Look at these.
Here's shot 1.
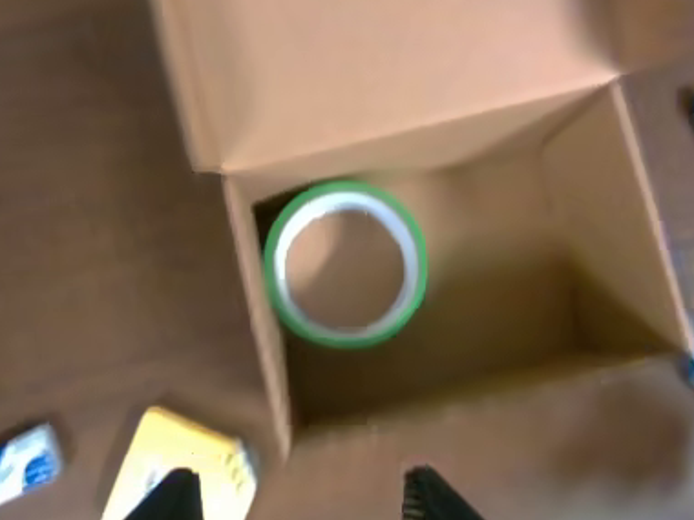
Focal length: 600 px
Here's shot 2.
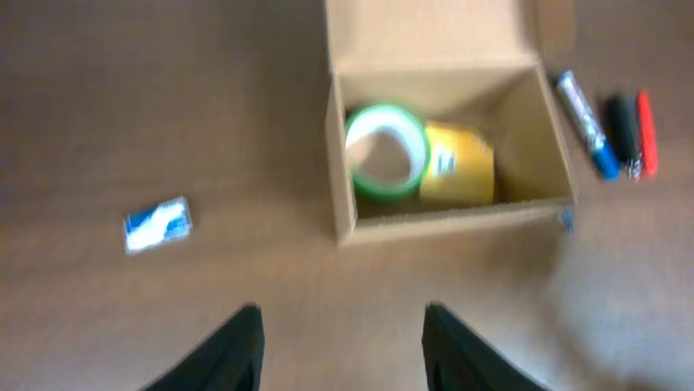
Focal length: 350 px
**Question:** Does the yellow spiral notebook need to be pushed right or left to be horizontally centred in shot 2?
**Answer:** left

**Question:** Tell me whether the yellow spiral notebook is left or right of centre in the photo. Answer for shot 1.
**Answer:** left

